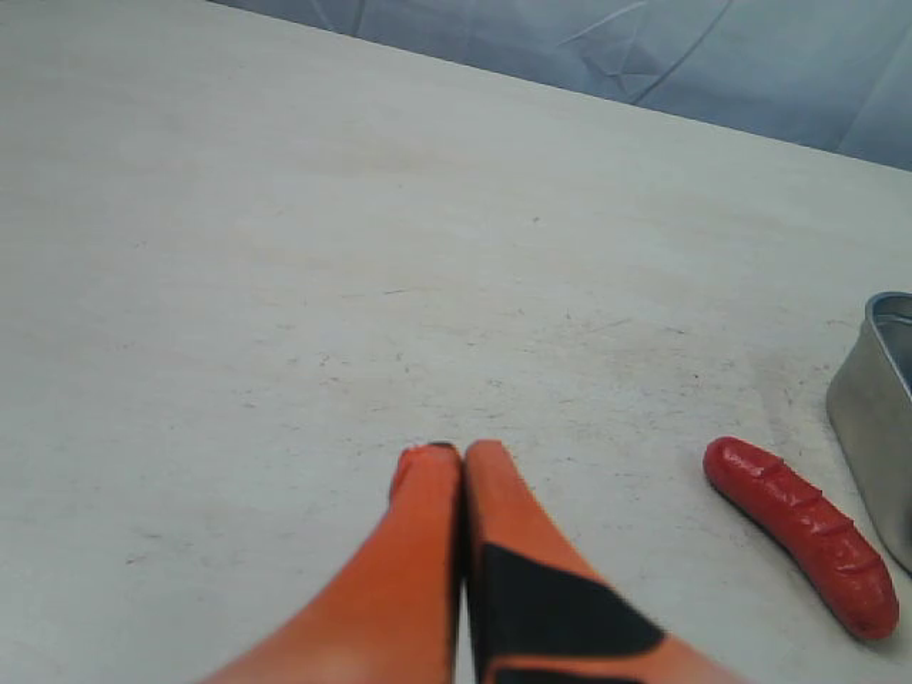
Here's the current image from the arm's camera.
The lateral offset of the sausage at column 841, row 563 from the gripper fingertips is 0.15 m right.
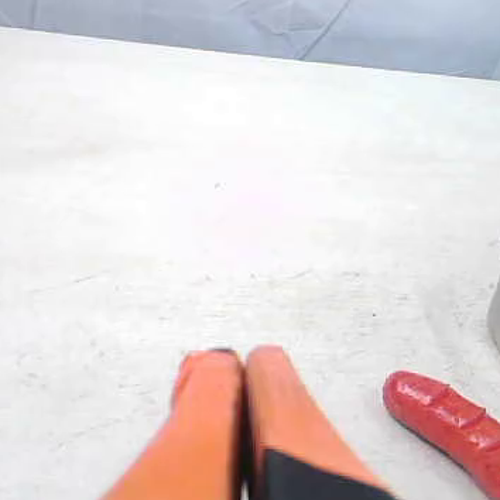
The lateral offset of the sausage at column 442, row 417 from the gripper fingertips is 0.09 m right.
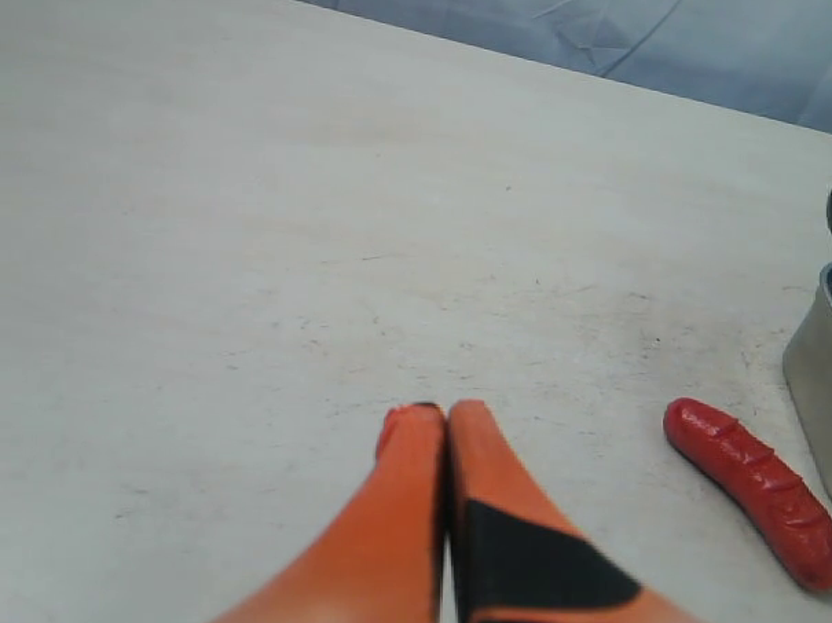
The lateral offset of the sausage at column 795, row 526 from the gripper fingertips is 0.15 m right.
